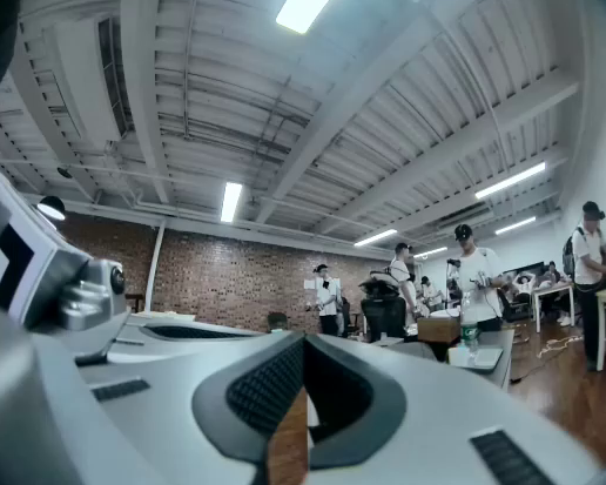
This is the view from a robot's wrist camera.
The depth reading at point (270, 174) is 2.66 meters.
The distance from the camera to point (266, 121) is 1.77 meters.
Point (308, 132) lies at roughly 1.75 meters from the camera.
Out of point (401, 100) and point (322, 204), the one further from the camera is point (322, 204).
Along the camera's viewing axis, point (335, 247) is 4.97 meters out.
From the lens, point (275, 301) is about 3.77 meters away.
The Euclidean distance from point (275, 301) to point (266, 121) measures 3.35 meters.
